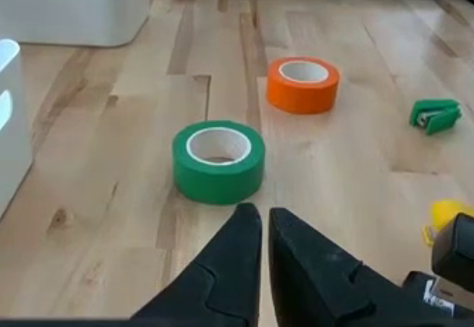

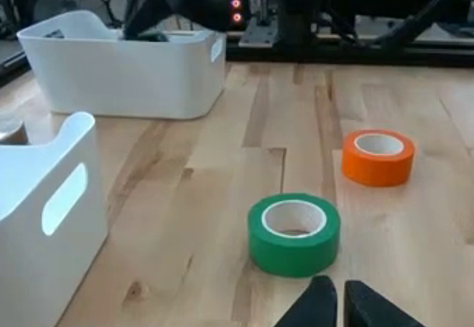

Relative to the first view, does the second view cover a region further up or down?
Up.
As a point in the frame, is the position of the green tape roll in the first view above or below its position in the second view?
Above.
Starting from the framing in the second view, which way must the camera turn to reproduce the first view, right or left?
Right.
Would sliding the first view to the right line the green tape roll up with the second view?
Yes.
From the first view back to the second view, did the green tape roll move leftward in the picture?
No.
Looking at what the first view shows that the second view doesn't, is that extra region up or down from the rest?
Down.
